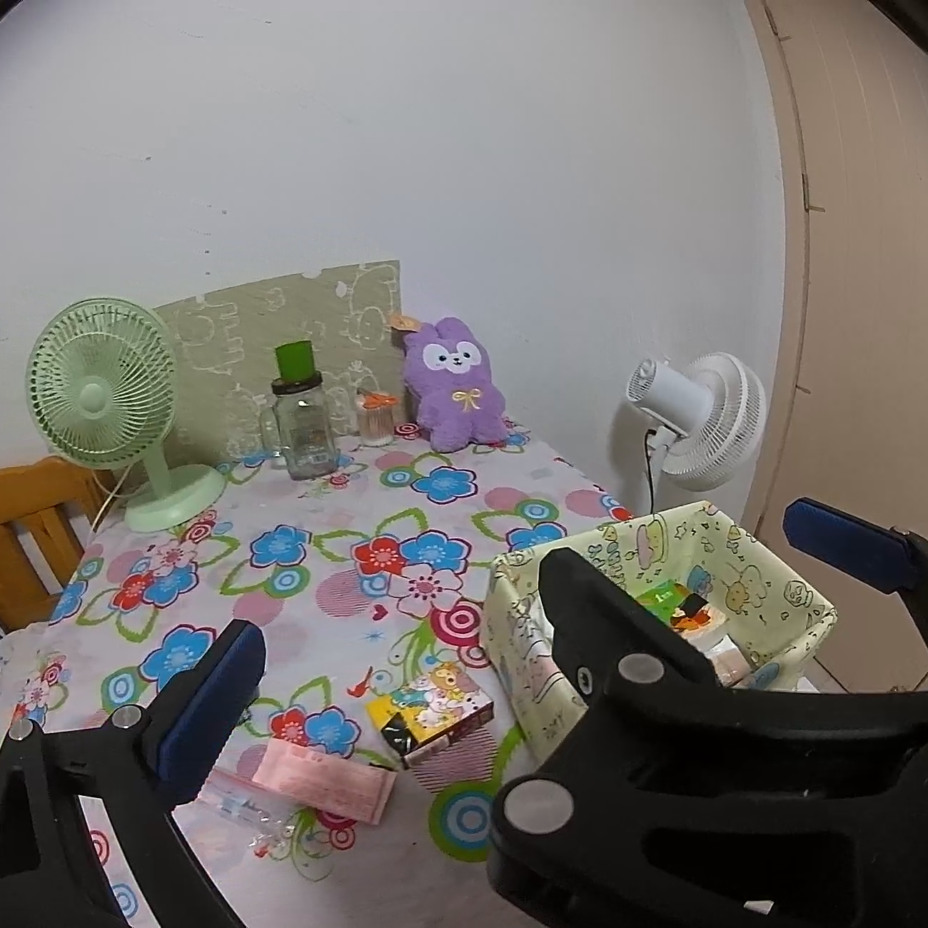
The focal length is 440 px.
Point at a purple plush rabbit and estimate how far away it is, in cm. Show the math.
Pixel: (456, 386)
Opposite edges: (412, 399), (491, 376)
Span in pixels = sqrt((491 - 412)^2 + (399 - 376)^2) = 82 px
True span: about 12.5 cm
Distance from the camera = focal length * true span / span in pixels = 440 * 12.5 / 82 = 67.1 cm
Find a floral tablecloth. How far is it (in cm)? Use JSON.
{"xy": [326, 572], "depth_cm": 42.6}
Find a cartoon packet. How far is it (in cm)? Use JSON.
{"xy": [433, 711], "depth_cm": 26.1}
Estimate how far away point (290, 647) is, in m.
0.342
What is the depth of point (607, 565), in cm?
29.9
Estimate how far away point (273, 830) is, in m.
0.202
